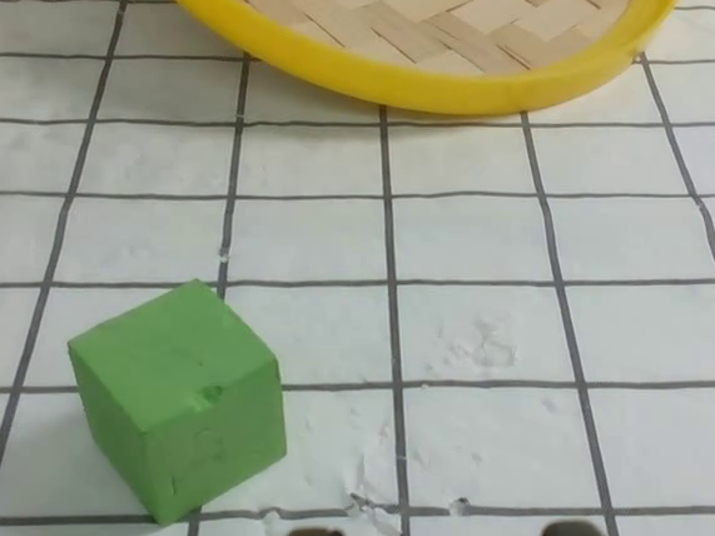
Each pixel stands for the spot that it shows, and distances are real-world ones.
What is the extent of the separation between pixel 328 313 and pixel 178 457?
78mm

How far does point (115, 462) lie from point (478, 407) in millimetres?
90

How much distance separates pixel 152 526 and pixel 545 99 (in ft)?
0.679

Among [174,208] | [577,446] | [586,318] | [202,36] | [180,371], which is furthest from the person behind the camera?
[202,36]

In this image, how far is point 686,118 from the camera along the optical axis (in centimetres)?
38.8

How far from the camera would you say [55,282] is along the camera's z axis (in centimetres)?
32.2

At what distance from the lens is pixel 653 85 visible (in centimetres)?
40.4

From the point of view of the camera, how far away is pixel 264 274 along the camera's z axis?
0.325 metres

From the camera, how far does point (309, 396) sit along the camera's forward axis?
0.948ft

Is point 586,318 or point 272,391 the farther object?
point 586,318

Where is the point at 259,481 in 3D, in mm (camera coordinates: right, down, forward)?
(-23, 51, 268)

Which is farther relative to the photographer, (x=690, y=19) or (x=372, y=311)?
(x=690, y=19)

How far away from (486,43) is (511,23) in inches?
0.53

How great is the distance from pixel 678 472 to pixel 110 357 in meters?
0.136

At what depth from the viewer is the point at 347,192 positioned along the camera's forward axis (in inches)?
13.98

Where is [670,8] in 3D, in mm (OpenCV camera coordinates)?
(113, -94, 414)

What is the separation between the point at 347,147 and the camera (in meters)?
0.373

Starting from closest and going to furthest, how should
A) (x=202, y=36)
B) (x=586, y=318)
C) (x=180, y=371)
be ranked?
(x=180, y=371)
(x=586, y=318)
(x=202, y=36)

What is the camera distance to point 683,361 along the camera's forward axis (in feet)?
0.982

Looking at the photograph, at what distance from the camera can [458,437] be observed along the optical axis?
10.97 inches

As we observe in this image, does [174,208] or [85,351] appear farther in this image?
[174,208]

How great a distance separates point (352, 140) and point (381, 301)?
0.078 m

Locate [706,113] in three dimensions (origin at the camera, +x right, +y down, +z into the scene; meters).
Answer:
(0.120, -0.053, 0.391)
